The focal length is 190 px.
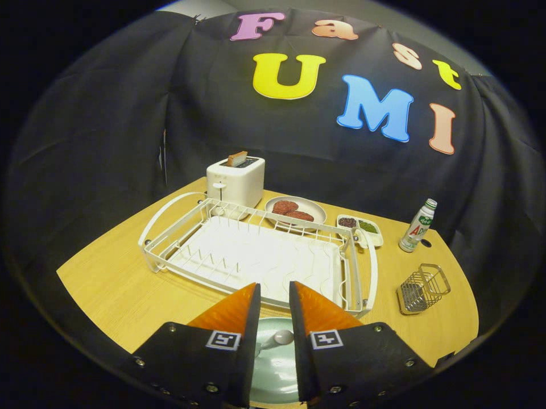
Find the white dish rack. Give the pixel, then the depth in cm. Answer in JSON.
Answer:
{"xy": [257, 256], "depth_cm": 39.1}

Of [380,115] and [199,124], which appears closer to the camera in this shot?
[380,115]

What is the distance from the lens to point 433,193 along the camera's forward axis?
0.690 meters

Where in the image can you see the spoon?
(276,338)

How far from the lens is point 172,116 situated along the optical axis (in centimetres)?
78.2

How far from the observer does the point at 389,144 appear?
67.0 cm

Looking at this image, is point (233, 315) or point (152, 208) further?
point (152, 208)

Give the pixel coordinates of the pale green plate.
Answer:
(273, 370)

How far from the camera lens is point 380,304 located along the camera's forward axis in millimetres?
279

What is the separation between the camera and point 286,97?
681mm

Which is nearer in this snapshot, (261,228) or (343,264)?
(343,264)

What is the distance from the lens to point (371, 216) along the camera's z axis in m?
0.674

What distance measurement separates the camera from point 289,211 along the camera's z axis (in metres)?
0.594

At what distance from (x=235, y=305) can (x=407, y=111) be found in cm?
97.4

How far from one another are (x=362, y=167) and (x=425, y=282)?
0.636 m

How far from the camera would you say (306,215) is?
58.0 cm

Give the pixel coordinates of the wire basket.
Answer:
[424, 288]

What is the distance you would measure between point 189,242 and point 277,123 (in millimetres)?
641

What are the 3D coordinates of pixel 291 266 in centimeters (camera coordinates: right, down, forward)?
(3.8, 15.0, 37.0)

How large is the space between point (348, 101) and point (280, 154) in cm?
41.7

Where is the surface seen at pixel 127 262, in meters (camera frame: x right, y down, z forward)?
(-0.329, 0.143, 0.304)
